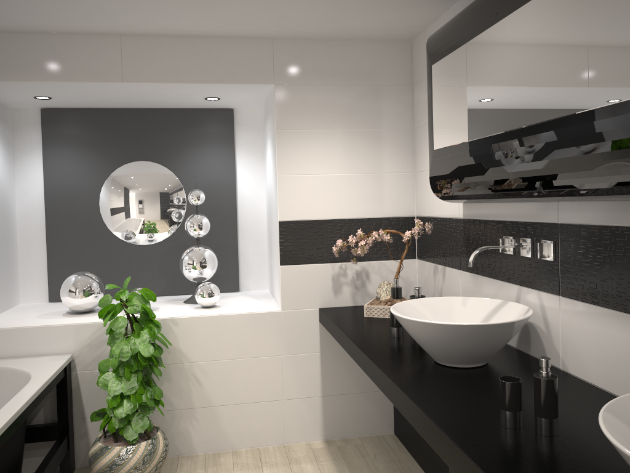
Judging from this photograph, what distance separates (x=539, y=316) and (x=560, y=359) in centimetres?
19

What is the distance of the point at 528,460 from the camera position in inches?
53.8

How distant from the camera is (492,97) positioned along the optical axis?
2002 millimetres

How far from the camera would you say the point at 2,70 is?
308cm

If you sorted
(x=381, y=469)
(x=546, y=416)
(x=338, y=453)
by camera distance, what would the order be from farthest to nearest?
(x=338, y=453)
(x=381, y=469)
(x=546, y=416)

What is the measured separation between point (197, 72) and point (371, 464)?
2.51 meters

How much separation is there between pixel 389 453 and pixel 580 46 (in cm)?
259

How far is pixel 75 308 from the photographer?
3409 mm

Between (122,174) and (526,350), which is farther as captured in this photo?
(122,174)

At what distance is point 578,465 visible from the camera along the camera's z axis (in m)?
1.33

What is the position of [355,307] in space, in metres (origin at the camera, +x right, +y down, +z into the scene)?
(0.26, 0.56, 3.44)

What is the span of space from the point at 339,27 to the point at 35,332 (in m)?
2.49

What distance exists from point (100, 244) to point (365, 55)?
2.31m

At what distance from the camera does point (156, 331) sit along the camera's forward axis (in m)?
3.01

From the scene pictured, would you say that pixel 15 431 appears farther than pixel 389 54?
No

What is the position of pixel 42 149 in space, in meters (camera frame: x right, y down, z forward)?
(-1.96, -0.50, 3.92)

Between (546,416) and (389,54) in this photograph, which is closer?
(546,416)

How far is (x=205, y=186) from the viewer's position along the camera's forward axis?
4.10 metres

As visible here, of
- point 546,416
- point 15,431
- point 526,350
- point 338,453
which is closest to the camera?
point 546,416

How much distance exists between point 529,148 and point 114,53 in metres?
2.45

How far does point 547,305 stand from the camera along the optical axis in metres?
2.15

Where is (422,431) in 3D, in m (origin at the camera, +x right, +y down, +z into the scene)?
(0.34, 0.67, 1.71)

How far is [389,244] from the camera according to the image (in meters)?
3.51
